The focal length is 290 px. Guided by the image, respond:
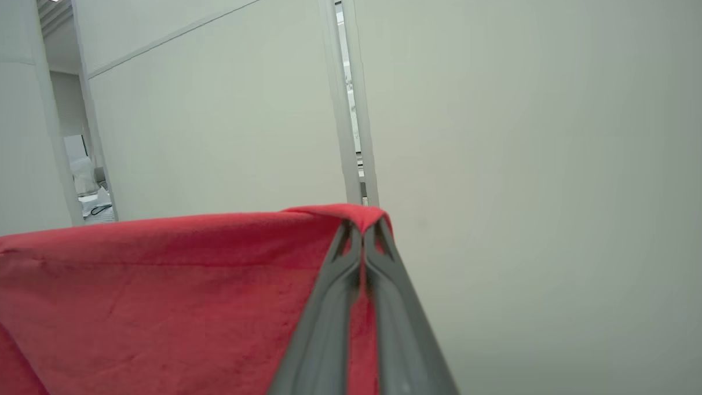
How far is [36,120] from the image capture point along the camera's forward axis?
83.8 cm

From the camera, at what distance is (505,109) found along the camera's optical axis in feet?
1.943

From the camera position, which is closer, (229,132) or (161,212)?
(229,132)

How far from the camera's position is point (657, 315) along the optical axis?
54.4 cm

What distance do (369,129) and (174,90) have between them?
25.50 inches

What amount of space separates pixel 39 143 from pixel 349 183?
0.977 meters

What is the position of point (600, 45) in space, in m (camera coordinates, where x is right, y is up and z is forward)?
(0.477, 0.291, 0.520)

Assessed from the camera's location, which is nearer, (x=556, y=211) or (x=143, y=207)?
(x=556, y=211)

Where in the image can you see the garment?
(157, 289)

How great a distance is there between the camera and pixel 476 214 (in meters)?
0.639

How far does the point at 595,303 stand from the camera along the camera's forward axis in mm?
581

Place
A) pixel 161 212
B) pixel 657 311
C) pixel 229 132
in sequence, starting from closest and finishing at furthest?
1. pixel 657 311
2. pixel 229 132
3. pixel 161 212

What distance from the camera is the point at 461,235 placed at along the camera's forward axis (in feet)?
2.154

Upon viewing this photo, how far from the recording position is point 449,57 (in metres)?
0.614

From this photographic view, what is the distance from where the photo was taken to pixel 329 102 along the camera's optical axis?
2.358 feet

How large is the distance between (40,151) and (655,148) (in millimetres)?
1579

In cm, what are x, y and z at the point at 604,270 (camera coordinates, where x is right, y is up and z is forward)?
(52.0, -14.9, 56.7)

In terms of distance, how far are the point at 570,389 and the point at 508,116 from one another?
62.6cm
